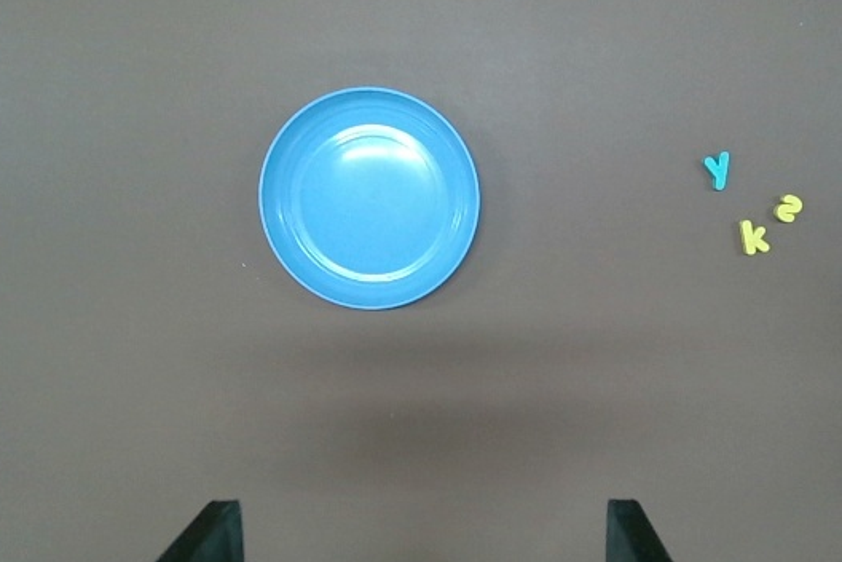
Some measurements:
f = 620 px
How far left/right must the TCP travel to sit in line with the blue plate near (370, 181) (millimeters)?
Answer:
I'd say 78 mm to the left.
Would a 800 mm advance of the TCP along its approach vector fall short of the blue plate near (370, 181)?
Answer:
nope
